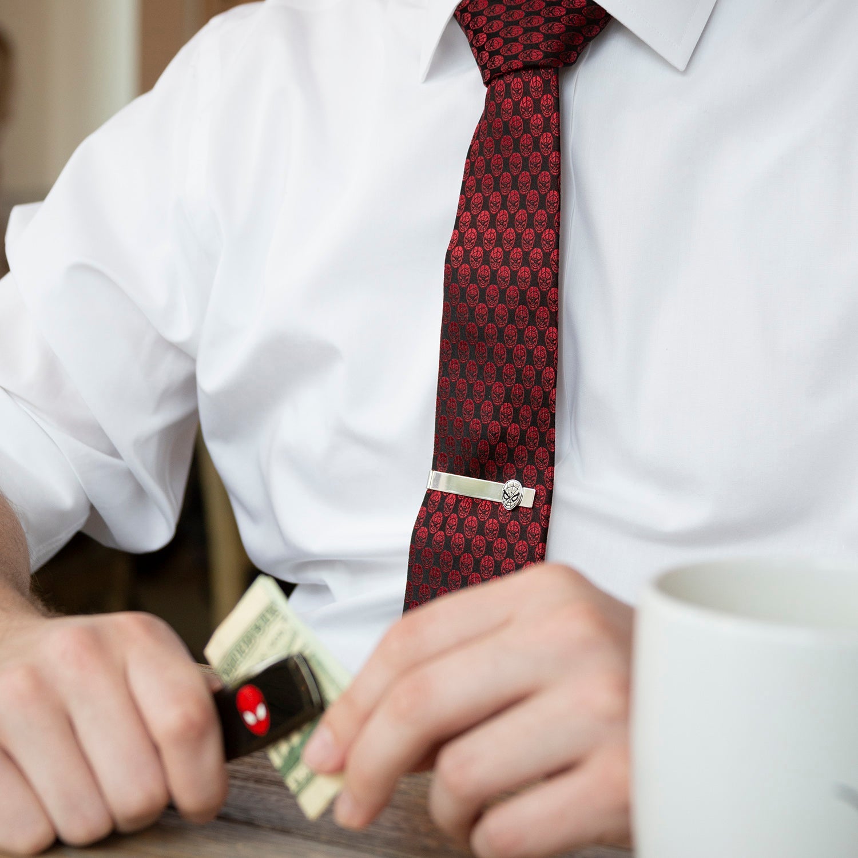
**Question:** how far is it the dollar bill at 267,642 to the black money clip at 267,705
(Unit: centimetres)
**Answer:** 2 cm

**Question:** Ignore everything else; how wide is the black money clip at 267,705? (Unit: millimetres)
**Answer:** 26 mm

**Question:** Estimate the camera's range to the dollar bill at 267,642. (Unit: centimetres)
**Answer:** 53 cm

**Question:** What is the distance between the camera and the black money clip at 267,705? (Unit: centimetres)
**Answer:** 53 cm

